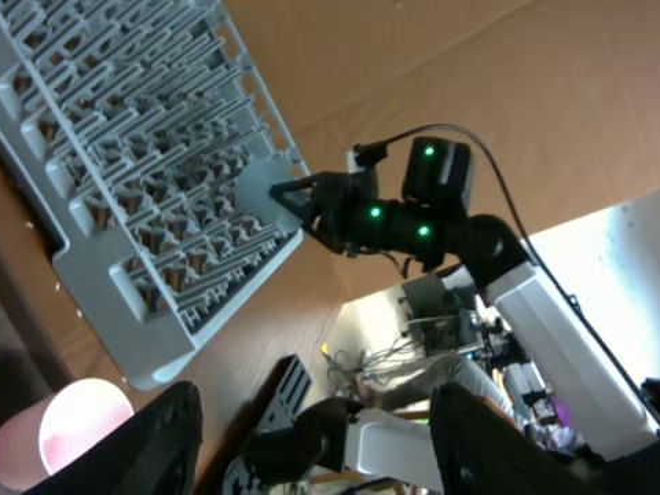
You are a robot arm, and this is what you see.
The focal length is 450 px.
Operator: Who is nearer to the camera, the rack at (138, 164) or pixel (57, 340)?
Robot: Pixel (57, 340).
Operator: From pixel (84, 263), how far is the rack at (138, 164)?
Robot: 13.3 centimeters.
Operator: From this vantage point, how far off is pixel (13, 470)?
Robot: 31.2 centimeters.
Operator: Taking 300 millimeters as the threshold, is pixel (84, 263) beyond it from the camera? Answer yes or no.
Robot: Yes.
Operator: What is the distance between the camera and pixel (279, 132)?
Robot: 83.1 centimeters.
